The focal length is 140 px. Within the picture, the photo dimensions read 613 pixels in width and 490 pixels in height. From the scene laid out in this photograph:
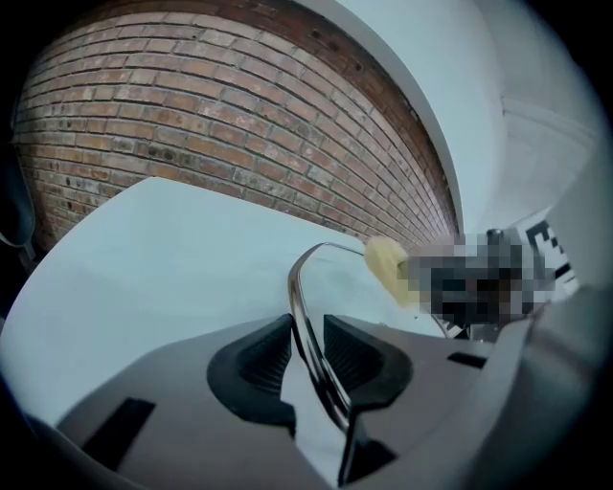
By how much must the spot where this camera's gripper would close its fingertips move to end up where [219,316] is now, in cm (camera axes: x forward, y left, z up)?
(2.2, 9.8, -2.3)

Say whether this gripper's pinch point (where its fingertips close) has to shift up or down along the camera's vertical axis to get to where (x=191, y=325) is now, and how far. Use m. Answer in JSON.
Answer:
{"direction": "down", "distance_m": 0.025}

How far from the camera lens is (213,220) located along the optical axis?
0.258 m

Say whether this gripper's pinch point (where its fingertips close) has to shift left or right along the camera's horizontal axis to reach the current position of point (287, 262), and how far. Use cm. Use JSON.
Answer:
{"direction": "left", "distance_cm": 4.1}

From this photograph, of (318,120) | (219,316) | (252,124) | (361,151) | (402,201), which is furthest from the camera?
(402,201)

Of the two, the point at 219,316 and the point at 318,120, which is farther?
the point at 318,120

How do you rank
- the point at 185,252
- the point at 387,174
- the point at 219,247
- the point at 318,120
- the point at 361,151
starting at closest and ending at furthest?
the point at 185,252 < the point at 219,247 < the point at 318,120 < the point at 361,151 < the point at 387,174

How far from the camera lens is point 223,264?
7.52 inches

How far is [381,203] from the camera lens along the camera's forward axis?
2.436 ft

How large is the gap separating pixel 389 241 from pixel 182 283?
9.86 inches

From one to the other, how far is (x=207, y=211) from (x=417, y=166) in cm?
102.0

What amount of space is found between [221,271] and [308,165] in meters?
0.487

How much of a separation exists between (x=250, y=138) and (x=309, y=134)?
8.02 inches

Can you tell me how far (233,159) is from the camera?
41.1 centimetres

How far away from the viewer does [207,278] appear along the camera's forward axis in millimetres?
159

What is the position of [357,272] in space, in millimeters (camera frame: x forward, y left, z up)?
(365, -138, -72)

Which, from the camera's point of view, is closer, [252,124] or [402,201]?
[252,124]

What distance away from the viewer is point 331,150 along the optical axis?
49.7 centimetres

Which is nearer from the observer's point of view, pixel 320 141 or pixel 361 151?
pixel 320 141

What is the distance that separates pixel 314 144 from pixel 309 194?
0.649ft

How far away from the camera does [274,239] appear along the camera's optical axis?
0.315 meters

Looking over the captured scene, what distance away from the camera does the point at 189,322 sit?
0.109 metres

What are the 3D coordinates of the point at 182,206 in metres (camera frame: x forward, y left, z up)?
(0.239, 0.250, 0.079)

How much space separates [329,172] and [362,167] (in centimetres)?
16.5

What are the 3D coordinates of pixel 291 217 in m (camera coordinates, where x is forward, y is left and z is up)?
(0.480, 0.046, 0.091)

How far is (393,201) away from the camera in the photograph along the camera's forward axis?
761 mm

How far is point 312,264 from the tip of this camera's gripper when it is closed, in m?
0.191
